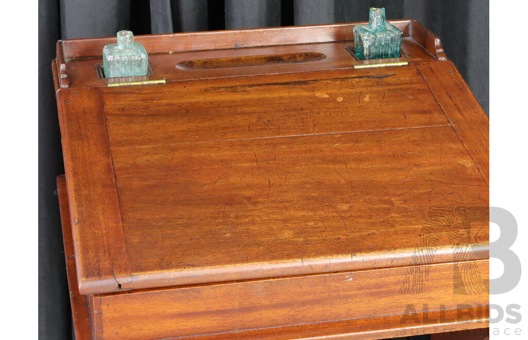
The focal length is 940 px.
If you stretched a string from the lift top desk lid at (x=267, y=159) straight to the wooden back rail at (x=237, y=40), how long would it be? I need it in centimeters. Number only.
28.7
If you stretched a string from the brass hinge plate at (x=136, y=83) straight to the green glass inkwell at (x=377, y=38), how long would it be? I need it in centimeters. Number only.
33.2
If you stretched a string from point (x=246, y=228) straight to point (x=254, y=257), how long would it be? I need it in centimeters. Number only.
3.9
